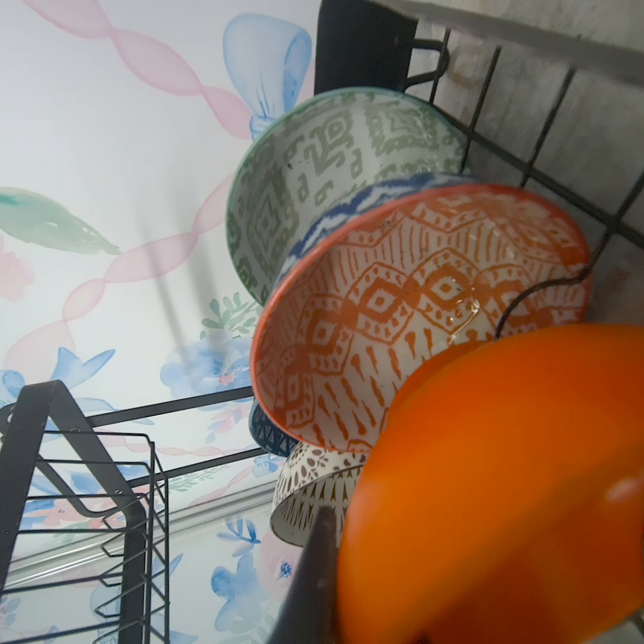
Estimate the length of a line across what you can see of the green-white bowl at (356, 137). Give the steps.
True size ≈ 10.0 cm
Opposite edges: (227, 240), (427, 104)
Apparent size = √((427 - 227)² + (240 - 104)²) = 242 px
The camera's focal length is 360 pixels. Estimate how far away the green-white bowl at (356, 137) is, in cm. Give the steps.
Depth = focal length × true size / apparent size = 360 × 10.0 / 242 = 14.9 cm
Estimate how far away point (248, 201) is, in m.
0.15
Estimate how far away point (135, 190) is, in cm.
29.2
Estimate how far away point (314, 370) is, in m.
0.15
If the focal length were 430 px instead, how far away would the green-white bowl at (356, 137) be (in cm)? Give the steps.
Depth = focal length × true size / apparent size = 430 × 10.0 / 242 = 17.8 cm
